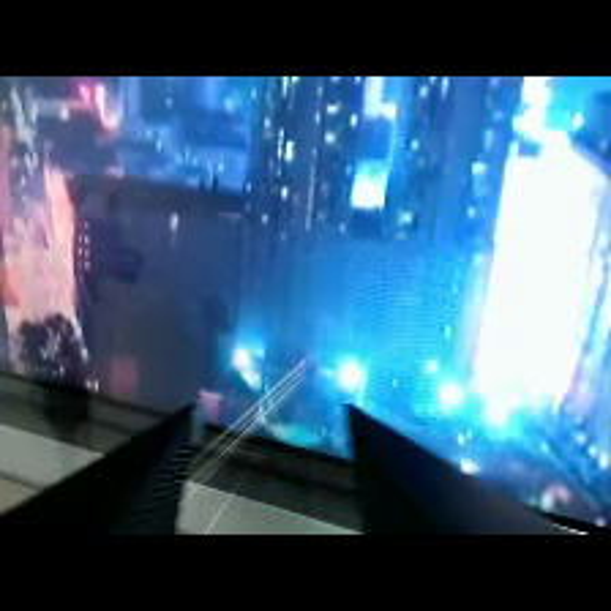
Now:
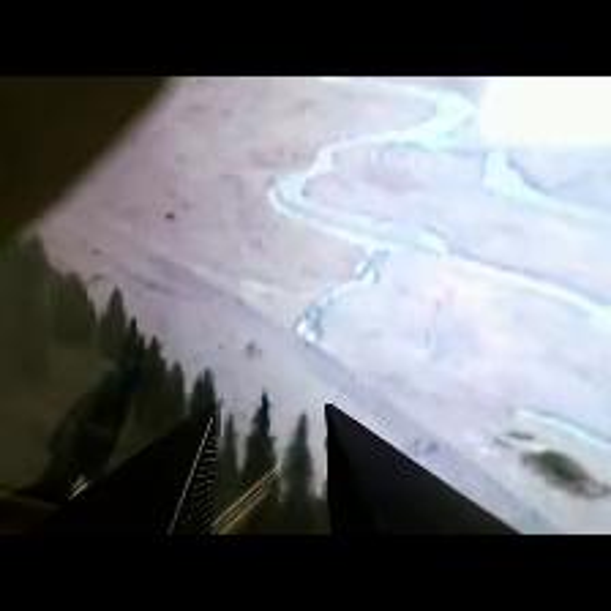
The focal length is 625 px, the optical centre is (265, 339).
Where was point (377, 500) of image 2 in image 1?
on the gripper
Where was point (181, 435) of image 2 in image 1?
on the gripper
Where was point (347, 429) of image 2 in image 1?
on the gripper
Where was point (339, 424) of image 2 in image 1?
on the gripper
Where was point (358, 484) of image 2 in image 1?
on the gripper
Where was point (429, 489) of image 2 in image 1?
on the gripper
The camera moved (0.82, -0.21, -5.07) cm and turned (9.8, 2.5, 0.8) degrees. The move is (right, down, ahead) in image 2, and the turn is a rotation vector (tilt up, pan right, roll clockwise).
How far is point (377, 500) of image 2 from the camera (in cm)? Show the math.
Match in image 1: it moves with the camera, so can't triangulate
Estimated depth ≈ 13.8 cm
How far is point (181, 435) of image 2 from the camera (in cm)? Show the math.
Match in image 1: it moves with the camera, so can't triangulate
Estimated depth ≈ 17.3 cm
